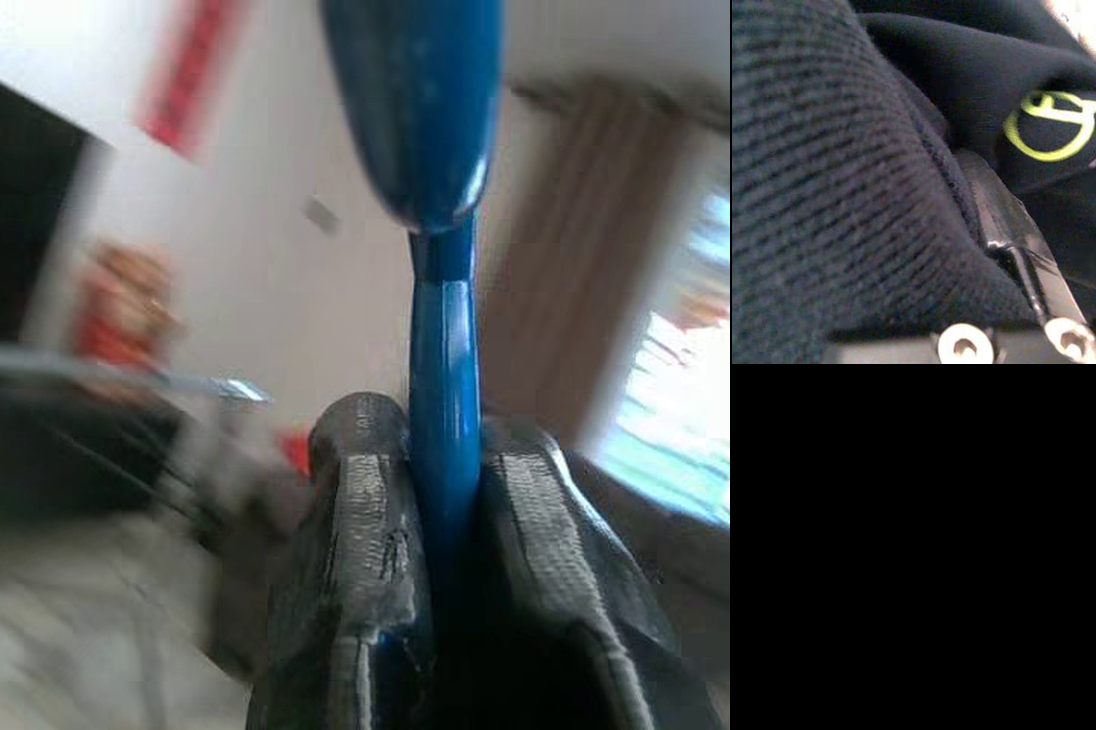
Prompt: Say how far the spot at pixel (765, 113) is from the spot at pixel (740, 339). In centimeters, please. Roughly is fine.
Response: Estimated: 5 cm.

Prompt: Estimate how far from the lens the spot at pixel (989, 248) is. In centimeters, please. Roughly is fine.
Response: Looks like 6 cm.

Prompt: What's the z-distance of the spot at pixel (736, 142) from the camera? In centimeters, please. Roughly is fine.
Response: 7 cm or so.

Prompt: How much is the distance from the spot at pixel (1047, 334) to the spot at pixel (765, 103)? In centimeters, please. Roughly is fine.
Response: Best guess: 8 cm.

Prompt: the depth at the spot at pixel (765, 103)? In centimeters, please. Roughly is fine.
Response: I'd say 7 cm.

